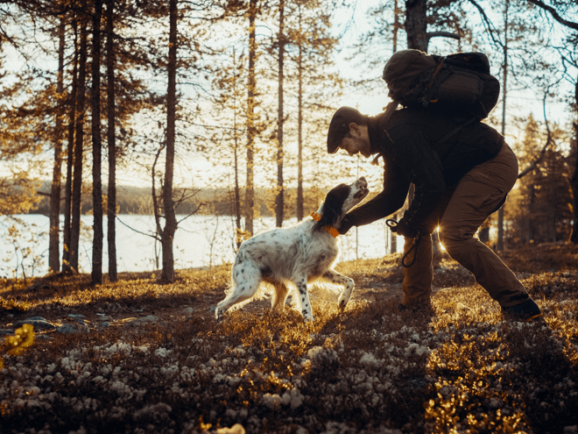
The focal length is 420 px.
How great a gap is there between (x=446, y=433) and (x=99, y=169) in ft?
35.5

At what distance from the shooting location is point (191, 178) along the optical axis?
1321 centimetres

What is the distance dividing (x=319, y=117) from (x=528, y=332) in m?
18.7

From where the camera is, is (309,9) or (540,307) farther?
(309,9)

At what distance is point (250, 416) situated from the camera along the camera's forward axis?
251cm

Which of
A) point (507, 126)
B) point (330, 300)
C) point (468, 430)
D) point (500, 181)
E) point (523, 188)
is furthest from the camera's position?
point (523, 188)

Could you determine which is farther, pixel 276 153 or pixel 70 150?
pixel 276 153

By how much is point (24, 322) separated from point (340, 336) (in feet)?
14.7

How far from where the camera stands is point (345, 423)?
2410 mm

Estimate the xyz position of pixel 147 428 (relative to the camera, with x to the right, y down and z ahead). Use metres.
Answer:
(-0.79, 1.18, 2.30)

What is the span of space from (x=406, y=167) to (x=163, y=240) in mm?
9730

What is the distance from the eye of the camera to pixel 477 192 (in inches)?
168

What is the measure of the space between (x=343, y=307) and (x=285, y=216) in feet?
67.4

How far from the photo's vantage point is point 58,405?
2.56m

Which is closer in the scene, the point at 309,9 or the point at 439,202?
the point at 439,202

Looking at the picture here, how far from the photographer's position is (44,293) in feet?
33.2

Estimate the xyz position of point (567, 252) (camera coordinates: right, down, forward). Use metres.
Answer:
(9.54, 1.20, 14.38)

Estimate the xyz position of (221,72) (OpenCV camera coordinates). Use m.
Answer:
(-1.89, -4.02, 11.61)

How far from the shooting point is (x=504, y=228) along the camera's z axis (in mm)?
62992

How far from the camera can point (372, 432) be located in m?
2.32

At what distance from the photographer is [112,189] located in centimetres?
1225

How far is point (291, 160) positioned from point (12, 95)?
12391 mm

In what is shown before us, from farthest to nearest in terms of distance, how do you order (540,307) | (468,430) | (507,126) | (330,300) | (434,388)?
(507,126), (330,300), (540,307), (434,388), (468,430)
